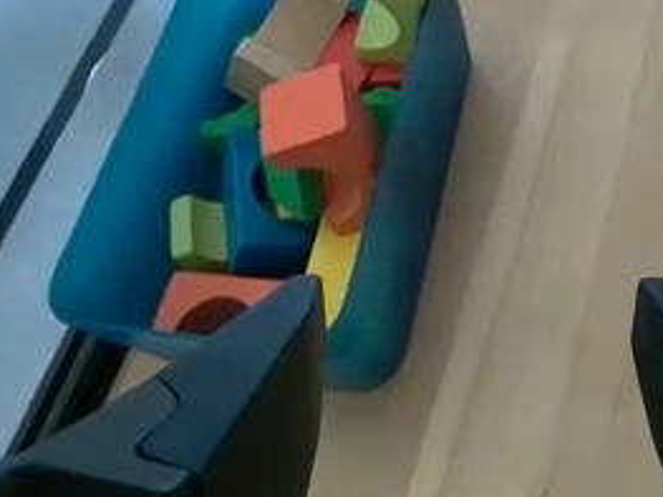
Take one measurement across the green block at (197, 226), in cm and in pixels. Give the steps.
Real span ≈ 3.1 cm
Edge pixels: (197, 198), (197, 268)
Apparent span = 268 - 198 = 70 px
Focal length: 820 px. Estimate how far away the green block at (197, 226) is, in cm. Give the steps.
Distance from the camera = focal length · real span / apparent span = 820 · 3.1 / 70 = 36.3 cm
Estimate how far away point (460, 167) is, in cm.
34.8
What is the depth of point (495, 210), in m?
0.330
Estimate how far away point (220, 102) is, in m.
0.377
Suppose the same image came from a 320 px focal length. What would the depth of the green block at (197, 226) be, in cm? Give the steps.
Distance from the camera = focal length · real span / apparent span = 320 · 3.1 / 70 = 14.2 cm
